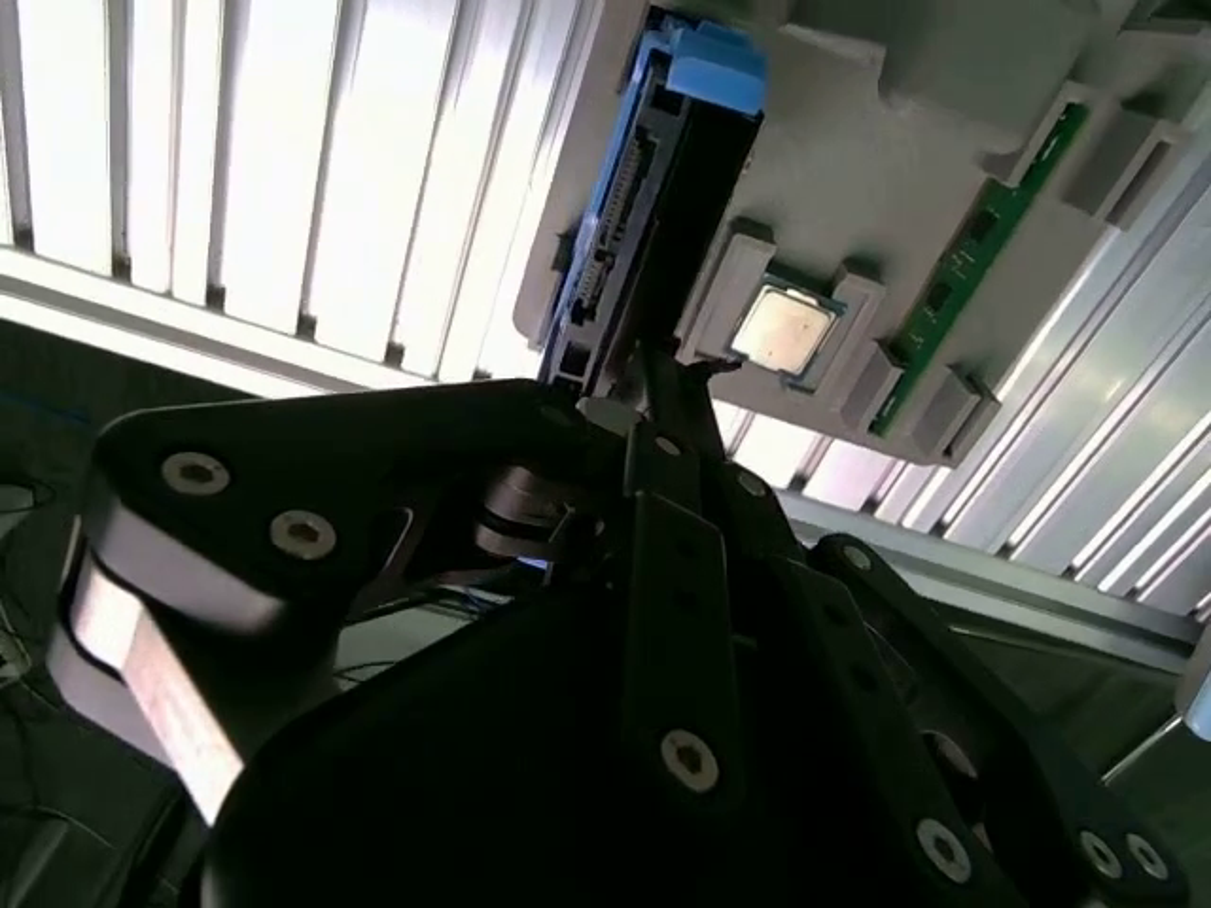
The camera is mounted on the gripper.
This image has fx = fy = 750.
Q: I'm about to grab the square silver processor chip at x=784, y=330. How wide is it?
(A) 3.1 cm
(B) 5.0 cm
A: (A)
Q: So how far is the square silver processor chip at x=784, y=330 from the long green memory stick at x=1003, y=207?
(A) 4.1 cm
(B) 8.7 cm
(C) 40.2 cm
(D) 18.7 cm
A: (B)
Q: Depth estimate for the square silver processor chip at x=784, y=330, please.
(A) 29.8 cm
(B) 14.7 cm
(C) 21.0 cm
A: (A)
